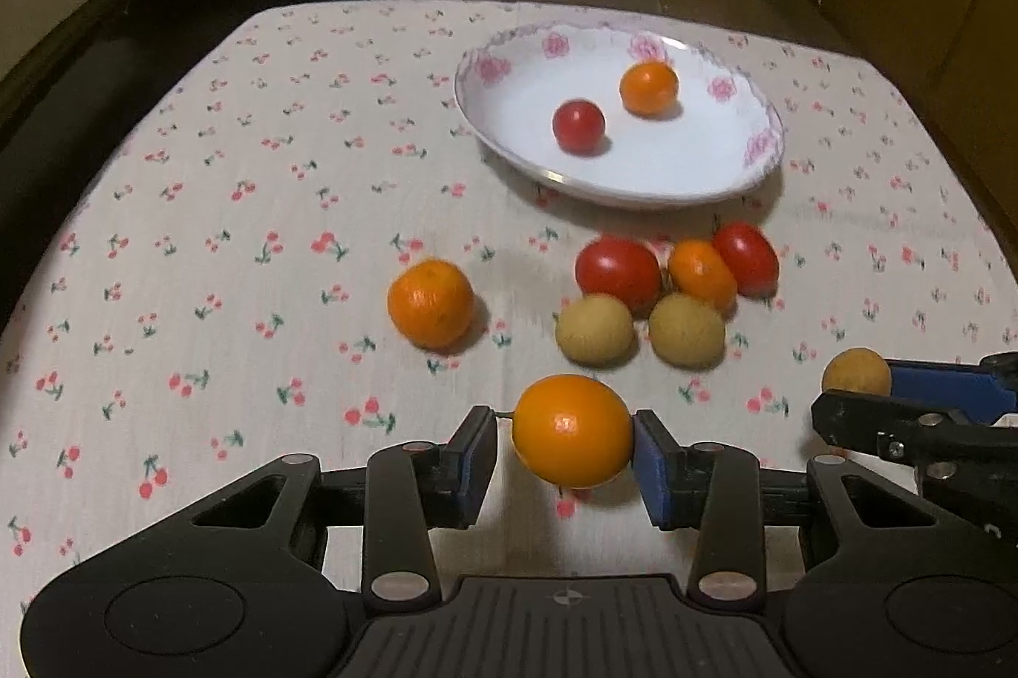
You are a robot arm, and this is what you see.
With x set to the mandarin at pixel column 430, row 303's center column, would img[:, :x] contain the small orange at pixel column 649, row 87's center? no
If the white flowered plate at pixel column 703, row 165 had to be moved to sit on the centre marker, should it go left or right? left
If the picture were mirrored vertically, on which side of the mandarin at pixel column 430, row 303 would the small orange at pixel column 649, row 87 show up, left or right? right
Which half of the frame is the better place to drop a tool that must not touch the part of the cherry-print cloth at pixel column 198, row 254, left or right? right
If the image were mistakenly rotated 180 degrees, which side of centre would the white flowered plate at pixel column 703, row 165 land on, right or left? left
